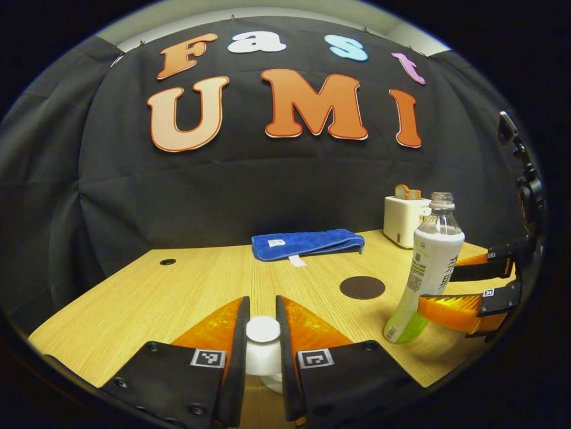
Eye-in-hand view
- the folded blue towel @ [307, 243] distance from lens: 58 cm.
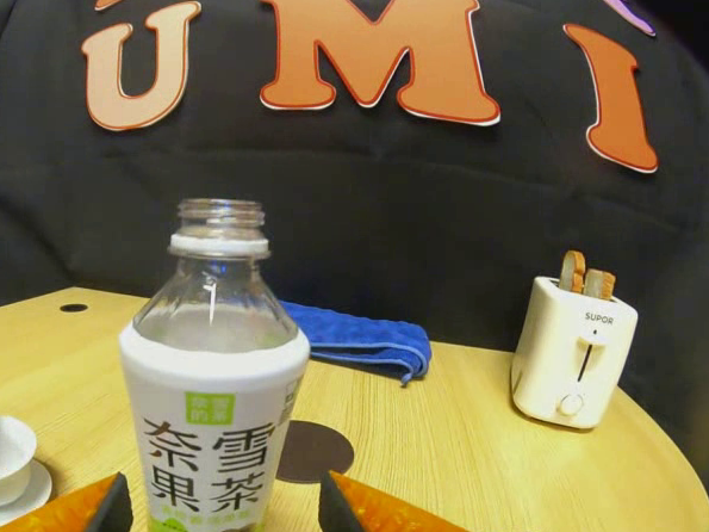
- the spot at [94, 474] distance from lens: 19 cm.
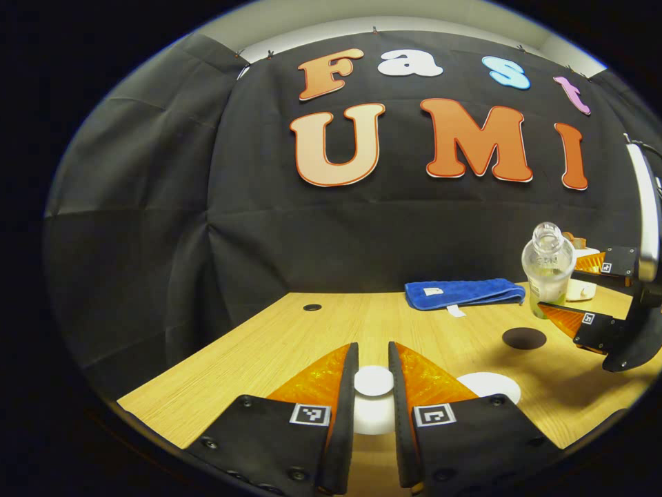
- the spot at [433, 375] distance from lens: 9 cm.
